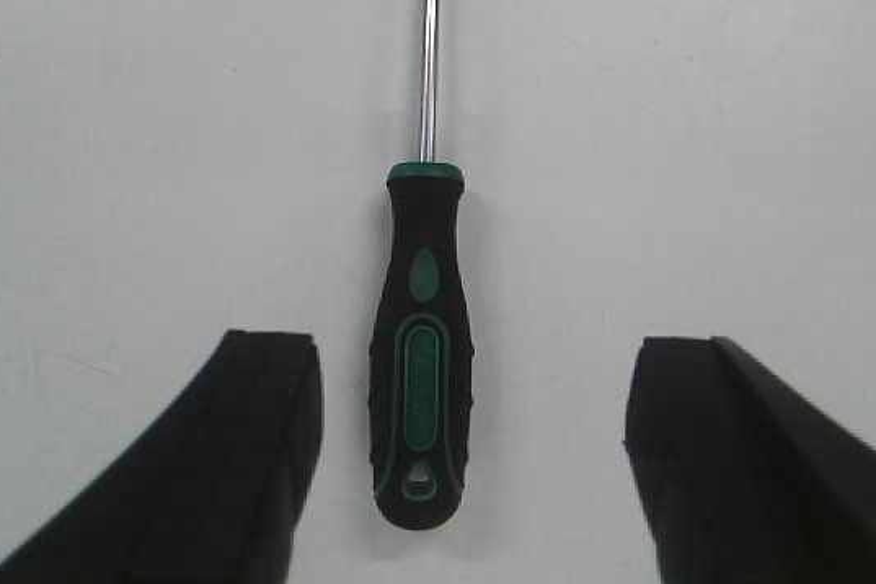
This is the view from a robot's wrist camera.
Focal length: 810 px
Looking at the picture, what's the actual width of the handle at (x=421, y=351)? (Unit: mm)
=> 32
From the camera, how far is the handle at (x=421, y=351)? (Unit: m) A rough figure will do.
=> 0.26
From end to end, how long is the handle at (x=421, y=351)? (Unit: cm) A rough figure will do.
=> 12
